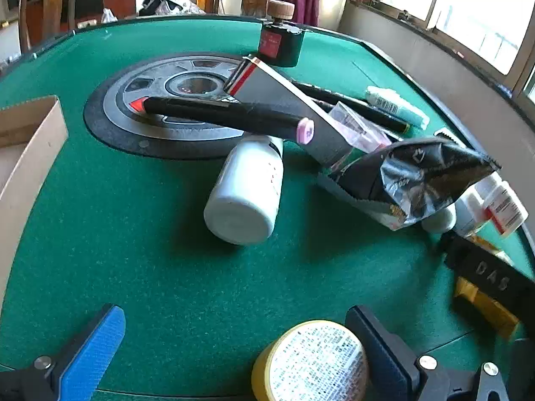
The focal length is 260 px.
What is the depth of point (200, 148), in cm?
18.2
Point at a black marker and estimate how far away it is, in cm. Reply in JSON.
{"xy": [224, 113], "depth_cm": 16.0}
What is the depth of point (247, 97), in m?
0.155
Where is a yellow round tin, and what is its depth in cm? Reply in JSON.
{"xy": [311, 373], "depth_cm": 7.4}
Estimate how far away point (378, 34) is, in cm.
115.0
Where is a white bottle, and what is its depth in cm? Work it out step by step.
Position in the image: (245, 195)
Edge pixels: (216, 182), (280, 197)
Span in pixels = √((280 − 216)² + (197 − 182)²) = 66 px
True span ≈ 3.2 cm
Depth = focal length × true span / span in pixels = 260 × 3.2 / 66 = 12.6 cm
